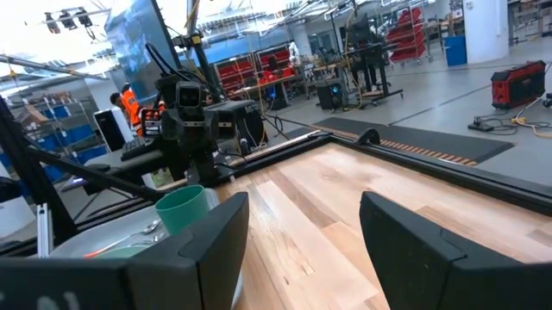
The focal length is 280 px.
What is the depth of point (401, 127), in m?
3.934
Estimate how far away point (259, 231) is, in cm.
48.0
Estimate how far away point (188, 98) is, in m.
0.585
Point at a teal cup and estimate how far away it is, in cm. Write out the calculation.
Location: (183, 207)
Opposite edges: (161, 220), (206, 194)
Apparent size = √((206 − 161)² + (220 − 194)²) = 52 px
Physical size ≈ 7.6 cm
Distance from the camera = focal length × physical size ÷ apparent size = 280 × 7.6 ÷ 52 = 40.9 cm
